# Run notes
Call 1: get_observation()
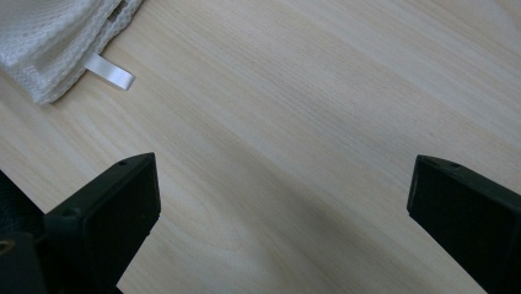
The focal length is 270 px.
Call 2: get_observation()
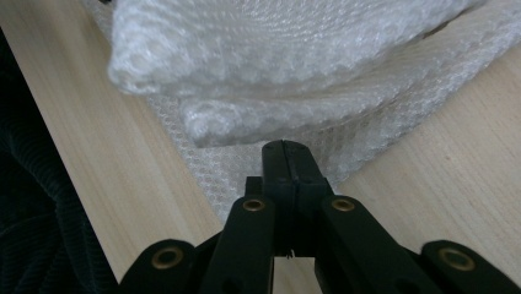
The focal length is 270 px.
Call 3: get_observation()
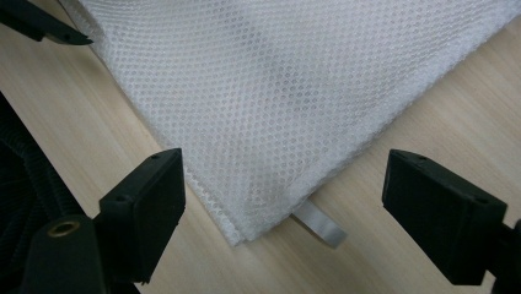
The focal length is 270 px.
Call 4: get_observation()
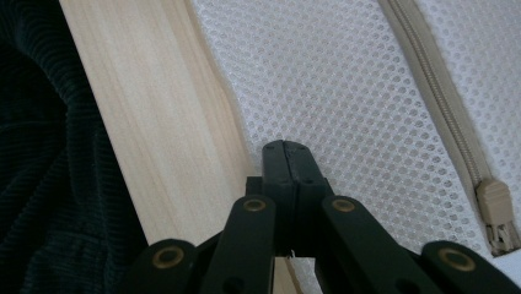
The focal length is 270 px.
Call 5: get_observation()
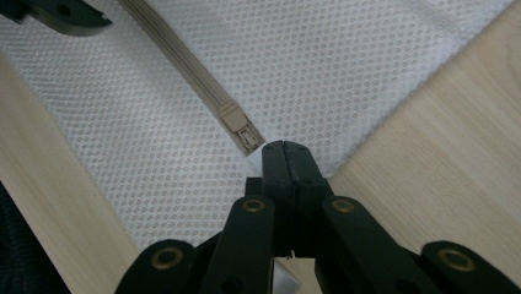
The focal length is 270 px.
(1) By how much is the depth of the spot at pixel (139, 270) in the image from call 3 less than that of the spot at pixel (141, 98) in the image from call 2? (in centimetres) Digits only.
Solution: 6.6
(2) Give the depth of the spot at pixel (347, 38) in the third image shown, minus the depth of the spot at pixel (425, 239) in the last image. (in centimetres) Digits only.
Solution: 2.7
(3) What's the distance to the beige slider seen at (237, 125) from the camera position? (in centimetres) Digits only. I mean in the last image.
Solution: 14.2
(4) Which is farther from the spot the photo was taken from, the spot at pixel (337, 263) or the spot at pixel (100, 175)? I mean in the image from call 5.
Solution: spot at pixel (100, 175)
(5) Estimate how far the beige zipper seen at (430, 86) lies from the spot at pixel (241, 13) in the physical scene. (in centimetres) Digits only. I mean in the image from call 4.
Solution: 8.2
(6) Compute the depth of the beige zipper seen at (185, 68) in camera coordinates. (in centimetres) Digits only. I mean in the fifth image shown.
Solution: 15.1
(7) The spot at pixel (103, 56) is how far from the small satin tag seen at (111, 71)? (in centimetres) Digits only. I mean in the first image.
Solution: 1.4
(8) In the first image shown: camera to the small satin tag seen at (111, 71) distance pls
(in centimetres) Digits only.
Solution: 17.0
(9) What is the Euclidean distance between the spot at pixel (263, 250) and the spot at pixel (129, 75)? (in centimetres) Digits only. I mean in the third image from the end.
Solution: 13.5
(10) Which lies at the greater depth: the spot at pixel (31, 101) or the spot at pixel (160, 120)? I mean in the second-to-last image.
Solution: spot at pixel (31, 101)
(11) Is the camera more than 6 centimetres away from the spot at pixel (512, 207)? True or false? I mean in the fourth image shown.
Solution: true
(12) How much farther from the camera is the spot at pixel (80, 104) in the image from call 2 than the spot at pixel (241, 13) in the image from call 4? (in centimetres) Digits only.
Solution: 3.6
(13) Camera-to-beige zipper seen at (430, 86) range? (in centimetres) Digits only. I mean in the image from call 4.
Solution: 10.9
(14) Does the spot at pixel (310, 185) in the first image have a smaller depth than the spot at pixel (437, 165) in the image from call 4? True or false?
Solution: false
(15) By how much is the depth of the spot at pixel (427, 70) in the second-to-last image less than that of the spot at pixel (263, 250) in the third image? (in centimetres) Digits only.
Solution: 3.7
